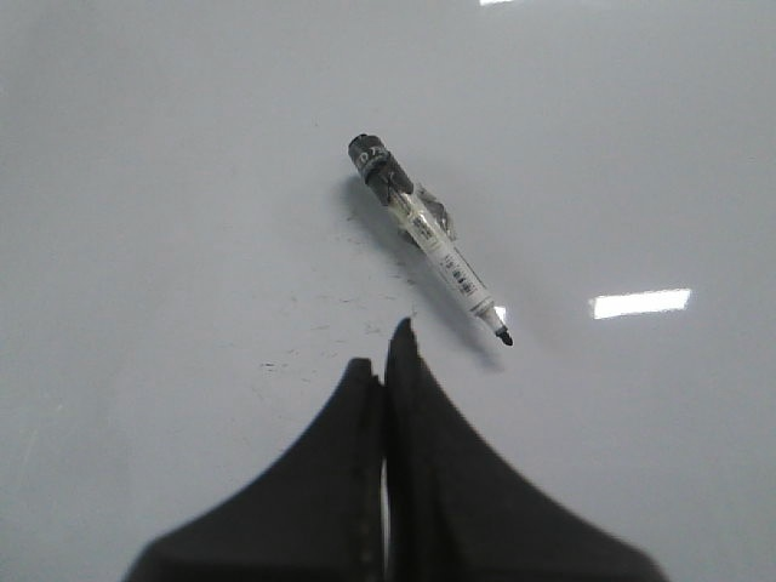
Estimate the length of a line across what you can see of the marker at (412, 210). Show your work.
Real size ≈ 13.1 cm
Edge pixels: (355, 137), (507, 329)
Size in pixels = √((507 − 355)² + (329 − 137)²) = 245 px
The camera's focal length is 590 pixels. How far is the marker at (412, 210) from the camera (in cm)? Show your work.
Distance from the camera = focal length × real size ÷ size in pixels = 590 × 13.1 ÷ 245 = 31.5 cm
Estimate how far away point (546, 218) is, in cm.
33.5
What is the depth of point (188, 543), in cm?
5.8
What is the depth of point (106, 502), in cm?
32.7
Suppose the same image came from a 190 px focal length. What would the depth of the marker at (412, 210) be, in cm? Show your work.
Distance from the camera = focal length × real size ÷ size in pixels = 190 × 13.1 ÷ 245 = 10.2 cm
